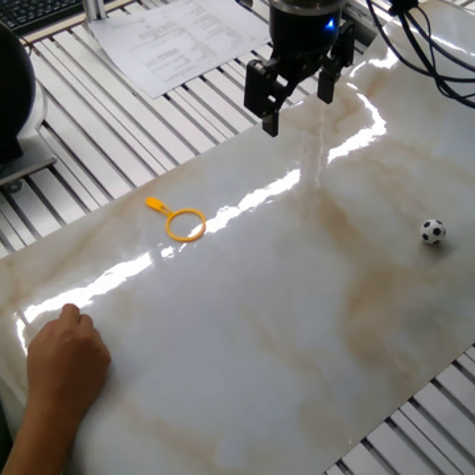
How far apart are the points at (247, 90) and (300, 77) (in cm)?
6.0
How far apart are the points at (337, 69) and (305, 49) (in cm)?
9.9
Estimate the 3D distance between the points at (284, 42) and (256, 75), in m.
0.044
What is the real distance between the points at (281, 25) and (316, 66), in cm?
8.4
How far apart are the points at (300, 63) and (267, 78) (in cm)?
4.4
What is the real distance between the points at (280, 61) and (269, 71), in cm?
1.9
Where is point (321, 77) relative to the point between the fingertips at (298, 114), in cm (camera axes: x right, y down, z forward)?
2.7, -4.5, -0.2
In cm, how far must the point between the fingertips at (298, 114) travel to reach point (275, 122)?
5.3
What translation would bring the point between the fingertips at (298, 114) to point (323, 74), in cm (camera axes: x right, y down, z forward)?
3.0, -4.6, -0.7
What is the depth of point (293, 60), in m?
0.657
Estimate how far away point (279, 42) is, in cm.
63.8
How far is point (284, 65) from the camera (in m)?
0.652
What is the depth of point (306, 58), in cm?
67.1
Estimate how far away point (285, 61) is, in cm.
65.0
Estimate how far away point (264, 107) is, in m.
0.672
